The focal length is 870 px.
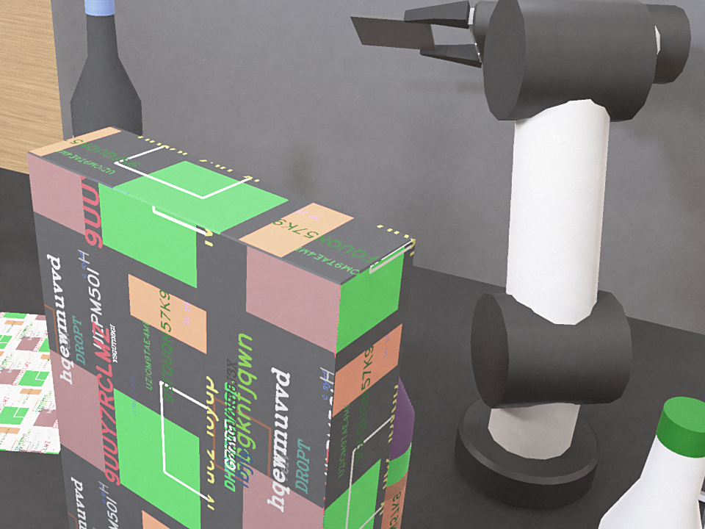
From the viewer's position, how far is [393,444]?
1.894ft

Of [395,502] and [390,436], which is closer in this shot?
[390,436]

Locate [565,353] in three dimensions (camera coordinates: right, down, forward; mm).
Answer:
(162, 68, 662)

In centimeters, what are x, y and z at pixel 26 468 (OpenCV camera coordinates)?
(-26.8, 16.8, 71.5)

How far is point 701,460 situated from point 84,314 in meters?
0.343

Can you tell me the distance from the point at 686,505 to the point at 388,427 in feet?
0.556

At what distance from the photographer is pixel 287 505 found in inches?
17.22

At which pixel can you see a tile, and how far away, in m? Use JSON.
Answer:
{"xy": [393, 32], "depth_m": 1.120}

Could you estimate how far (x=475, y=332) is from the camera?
731 mm

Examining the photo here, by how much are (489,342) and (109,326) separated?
33.0 cm

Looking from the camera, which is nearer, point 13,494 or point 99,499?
point 99,499

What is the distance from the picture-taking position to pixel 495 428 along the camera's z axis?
0.732 metres

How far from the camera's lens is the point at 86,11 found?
2.975 ft

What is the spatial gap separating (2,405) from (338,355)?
0.515 meters

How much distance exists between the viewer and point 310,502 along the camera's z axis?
426 mm

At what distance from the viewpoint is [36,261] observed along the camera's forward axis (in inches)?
40.00

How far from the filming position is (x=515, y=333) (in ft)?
2.157
